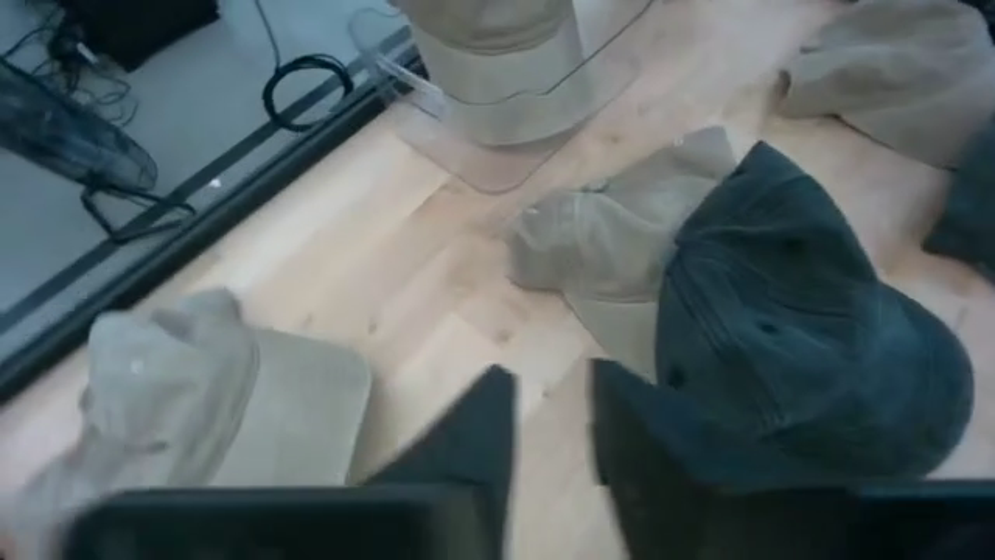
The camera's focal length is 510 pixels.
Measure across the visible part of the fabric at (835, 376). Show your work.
Real span ≈ 20.2 cm
Edge pixels: (682, 228), (932, 469)
Span in pixels = √((932 − 682)² + (469 − 228)²) = 347 px
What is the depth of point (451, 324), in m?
0.38
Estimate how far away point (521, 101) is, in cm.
43.2
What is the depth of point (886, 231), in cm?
39.0
